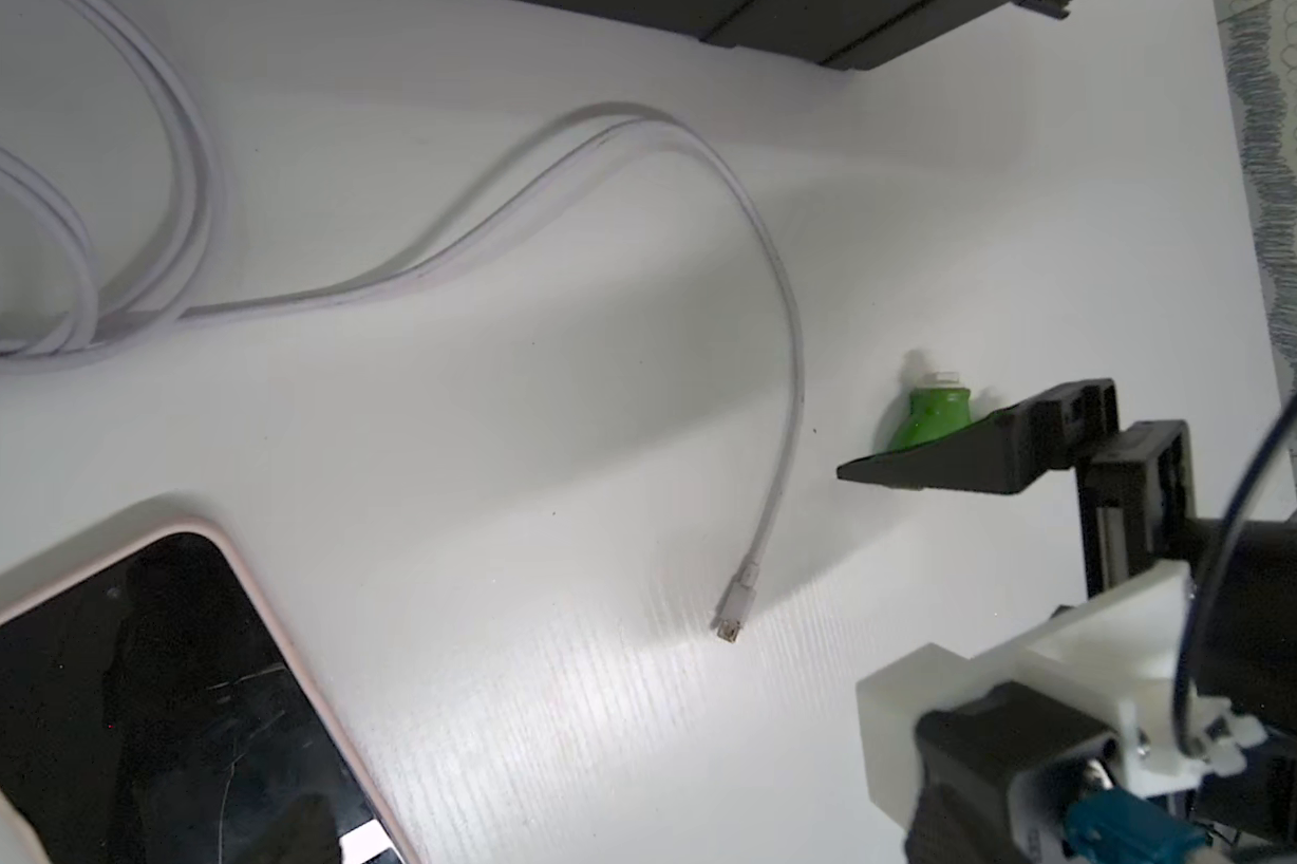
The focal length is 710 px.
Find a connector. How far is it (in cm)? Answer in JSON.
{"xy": [734, 609], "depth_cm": 30.2}
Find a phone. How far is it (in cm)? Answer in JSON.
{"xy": [135, 711], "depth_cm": 19.6}
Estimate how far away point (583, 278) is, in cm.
27.2
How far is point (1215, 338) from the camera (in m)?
0.519
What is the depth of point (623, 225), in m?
0.281
